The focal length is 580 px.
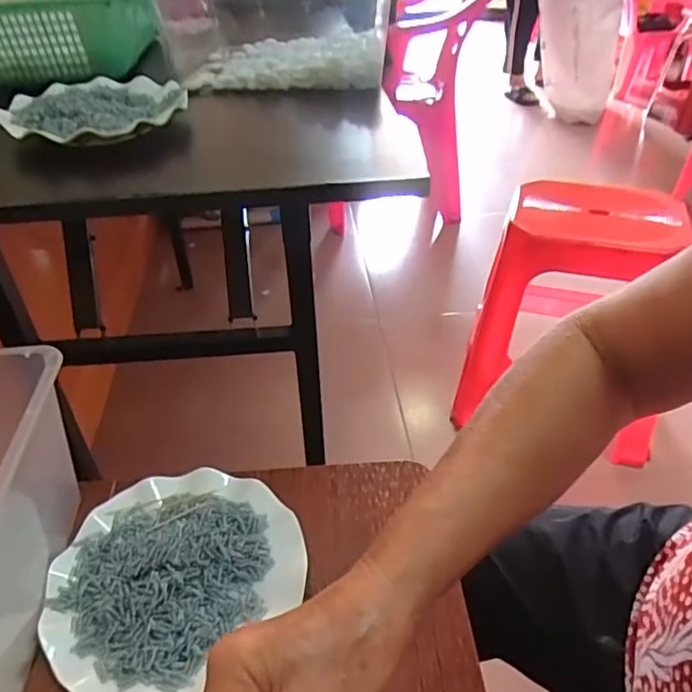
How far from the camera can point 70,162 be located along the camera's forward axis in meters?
0.567

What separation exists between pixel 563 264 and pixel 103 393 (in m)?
1.372

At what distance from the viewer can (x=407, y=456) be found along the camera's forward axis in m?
1.923

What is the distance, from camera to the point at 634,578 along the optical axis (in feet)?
1.379

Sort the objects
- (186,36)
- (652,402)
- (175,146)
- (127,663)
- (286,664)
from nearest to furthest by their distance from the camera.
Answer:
(286,664) → (652,402) → (127,663) → (175,146) → (186,36)

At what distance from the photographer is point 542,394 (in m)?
0.309

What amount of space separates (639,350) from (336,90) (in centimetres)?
54.7

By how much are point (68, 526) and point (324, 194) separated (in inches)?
13.97

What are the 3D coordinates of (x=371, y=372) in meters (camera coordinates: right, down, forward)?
(0.081, 0.084, 1.818)

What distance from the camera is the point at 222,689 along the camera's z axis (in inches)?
9.11

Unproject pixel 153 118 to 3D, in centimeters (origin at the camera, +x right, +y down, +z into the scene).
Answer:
(-19.3, -22.7, 58.4)

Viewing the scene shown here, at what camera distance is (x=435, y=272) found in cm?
205.4

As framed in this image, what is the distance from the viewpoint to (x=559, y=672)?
45.2cm

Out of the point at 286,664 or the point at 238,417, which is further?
the point at 238,417

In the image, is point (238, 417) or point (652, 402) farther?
point (238, 417)

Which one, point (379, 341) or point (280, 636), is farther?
point (379, 341)

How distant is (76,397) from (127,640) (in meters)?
1.501

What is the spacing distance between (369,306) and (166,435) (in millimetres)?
804

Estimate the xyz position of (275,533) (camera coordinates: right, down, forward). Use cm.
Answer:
(-5.5, 14.8, 45.2)

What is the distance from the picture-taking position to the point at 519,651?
1.522ft

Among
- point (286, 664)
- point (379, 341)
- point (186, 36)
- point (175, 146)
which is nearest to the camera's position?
point (286, 664)

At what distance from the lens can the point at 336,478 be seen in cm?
51.8

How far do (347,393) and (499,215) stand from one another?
0.880 m
